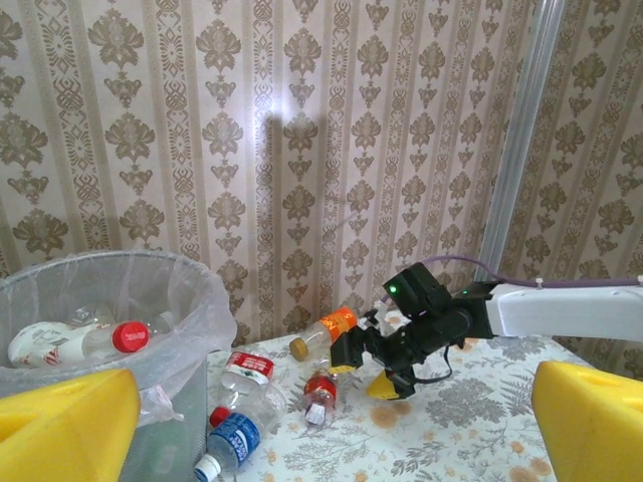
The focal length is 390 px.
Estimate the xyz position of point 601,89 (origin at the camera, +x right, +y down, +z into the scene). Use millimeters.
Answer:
(559, -307, 783)

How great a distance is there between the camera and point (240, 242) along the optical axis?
0.746 meters

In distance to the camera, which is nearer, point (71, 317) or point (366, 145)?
point (71, 317)

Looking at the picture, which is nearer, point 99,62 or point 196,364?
point 196,364

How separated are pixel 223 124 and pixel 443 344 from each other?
1.609 ft

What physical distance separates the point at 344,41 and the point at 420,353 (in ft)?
1.774

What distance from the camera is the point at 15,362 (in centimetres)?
45.5

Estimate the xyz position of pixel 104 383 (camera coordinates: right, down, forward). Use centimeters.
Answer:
(-4.7, 3.0, 8.2)

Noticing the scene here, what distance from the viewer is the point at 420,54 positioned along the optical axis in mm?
764

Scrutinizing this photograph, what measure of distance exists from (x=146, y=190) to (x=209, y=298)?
0.922ft

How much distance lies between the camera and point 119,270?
1.867 feet

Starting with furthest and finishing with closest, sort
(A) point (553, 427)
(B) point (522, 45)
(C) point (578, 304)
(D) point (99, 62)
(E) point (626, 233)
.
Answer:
1. (B) point (522, 45)
2. (E) point (626, 233)
3. (D) point (99, 62)
4. (C) point (578, 304)
5. (A) point (553, 427)

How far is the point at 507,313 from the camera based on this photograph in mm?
478

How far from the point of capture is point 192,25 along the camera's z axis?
1.881 feet

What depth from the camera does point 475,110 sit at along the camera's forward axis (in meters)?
0.881

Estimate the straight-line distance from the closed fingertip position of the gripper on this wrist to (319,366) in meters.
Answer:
0.708

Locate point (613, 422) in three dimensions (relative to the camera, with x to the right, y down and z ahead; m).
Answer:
(0.051, 0.032, 0.068)

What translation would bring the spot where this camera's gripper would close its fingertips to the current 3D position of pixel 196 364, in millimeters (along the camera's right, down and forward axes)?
(-142, 99, 332)

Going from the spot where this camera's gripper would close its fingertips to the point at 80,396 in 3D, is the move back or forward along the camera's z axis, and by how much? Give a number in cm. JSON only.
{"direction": "back", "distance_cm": 1.8}

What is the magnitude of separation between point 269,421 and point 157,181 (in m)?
0.431

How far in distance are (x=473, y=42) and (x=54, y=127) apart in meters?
0.782

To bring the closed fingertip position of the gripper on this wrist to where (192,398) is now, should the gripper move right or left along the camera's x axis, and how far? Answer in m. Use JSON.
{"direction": "left", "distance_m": 0.164}

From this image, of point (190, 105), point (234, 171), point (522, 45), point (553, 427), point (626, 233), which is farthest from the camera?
point (522, 45)

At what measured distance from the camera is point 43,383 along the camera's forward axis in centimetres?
33.6

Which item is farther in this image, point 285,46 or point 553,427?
point 285,46

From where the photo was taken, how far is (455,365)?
2.600ft

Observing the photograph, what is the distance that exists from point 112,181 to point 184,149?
0.121 m
